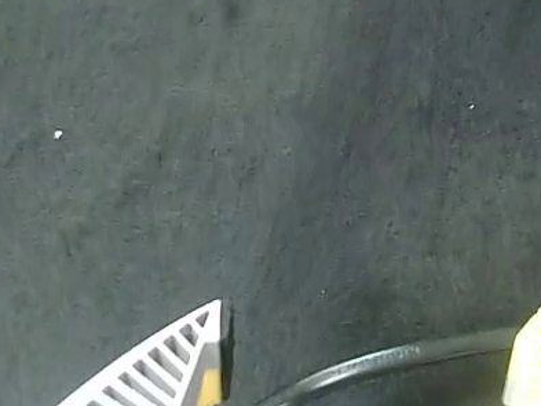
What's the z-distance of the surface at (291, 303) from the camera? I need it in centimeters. 15.1cm
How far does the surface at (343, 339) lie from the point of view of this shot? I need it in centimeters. 14.7cm
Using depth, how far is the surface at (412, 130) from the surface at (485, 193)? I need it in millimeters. 23mm
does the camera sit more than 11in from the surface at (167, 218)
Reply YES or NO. NO
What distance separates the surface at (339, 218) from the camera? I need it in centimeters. 15.3cm
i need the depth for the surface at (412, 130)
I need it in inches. 6.1in
